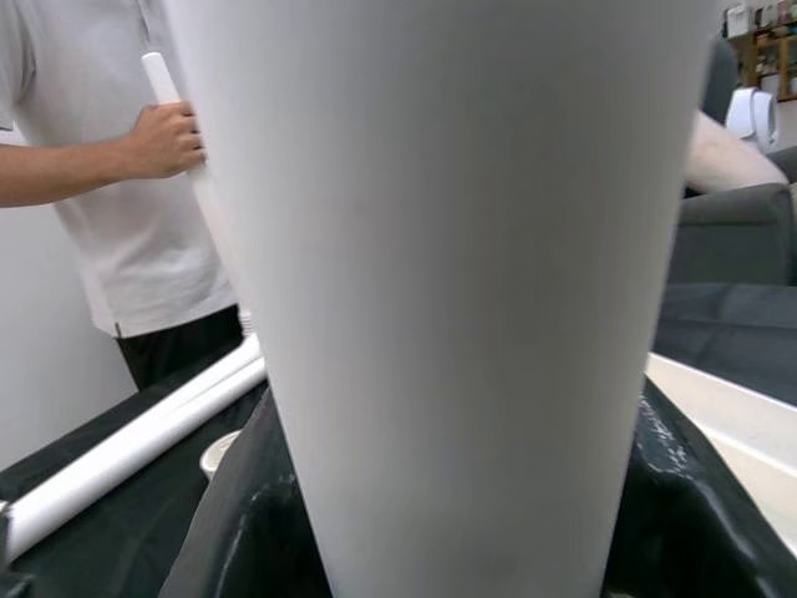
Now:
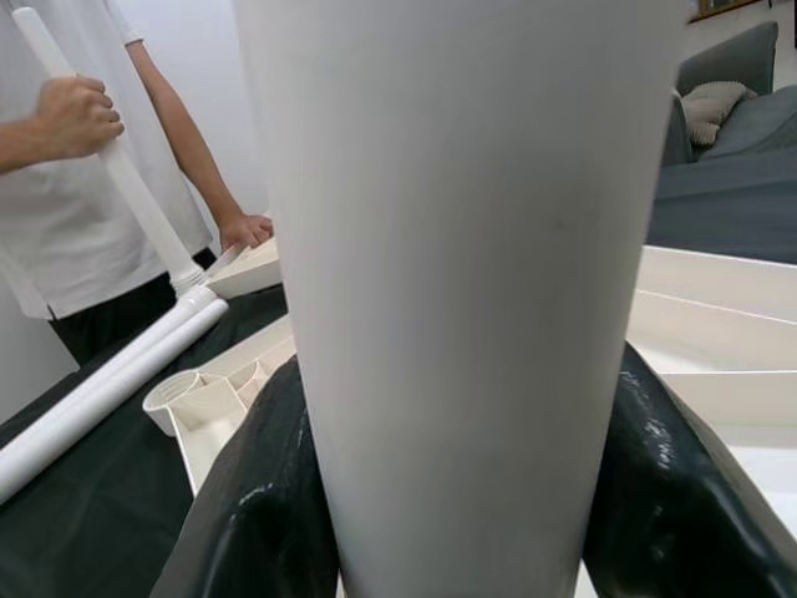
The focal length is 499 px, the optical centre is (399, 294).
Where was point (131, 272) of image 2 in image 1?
[199, 301]
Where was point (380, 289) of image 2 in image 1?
out of view
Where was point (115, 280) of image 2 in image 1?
[184, 308]
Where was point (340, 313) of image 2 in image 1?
out of view
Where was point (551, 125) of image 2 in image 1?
out of view
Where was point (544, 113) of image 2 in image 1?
out of view
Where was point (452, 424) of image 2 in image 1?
out of view
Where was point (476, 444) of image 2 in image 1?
out of view
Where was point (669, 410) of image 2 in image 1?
on the gripper
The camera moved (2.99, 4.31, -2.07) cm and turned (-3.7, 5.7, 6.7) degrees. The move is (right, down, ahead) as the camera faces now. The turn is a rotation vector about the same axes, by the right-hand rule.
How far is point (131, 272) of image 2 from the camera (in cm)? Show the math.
In image 1: (199, 301)
Lens distortion: small
Without the rotation = (199, 301) rotated by (3.7, -5.7, -6.7) degrees = (139, 296)
Shift in y = 296 - 272 = 24 px
Pixels from centre = 296 - 294 = 2 px
Depth = (focal length · move down - pixels from centre · move ahead) / shift = (499 · 4.31 - 2 · (-2.07)) / 24 = (2150.69 - (-4.14)) / 24 = 2154.83 / 24 = 89.8 cm
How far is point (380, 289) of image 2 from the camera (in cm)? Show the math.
In image 1: out of view, so can't triangulate
Depth ≈ 5.5 cm
